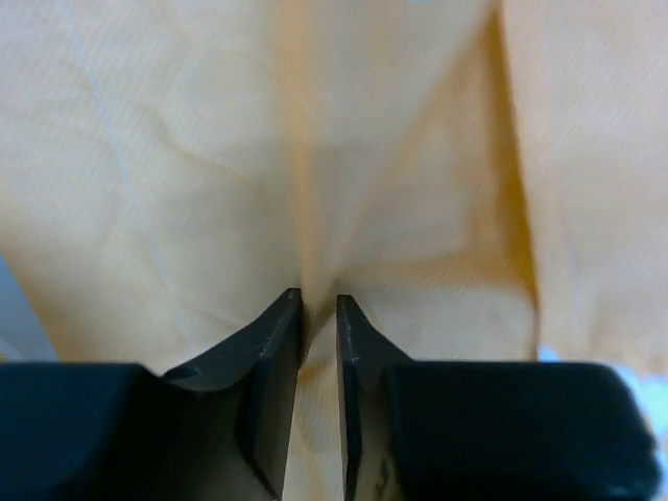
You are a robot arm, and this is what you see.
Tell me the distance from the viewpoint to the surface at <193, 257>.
That's 13.2 cm.
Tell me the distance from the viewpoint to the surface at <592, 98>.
That's 13.8 cm.
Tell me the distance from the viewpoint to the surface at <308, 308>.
That's 14.0 cm.
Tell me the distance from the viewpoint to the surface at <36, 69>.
That's 11.9 cm.
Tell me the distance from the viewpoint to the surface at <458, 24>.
That's 12.8 cm.
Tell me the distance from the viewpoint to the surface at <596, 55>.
That's 13.3 cm.
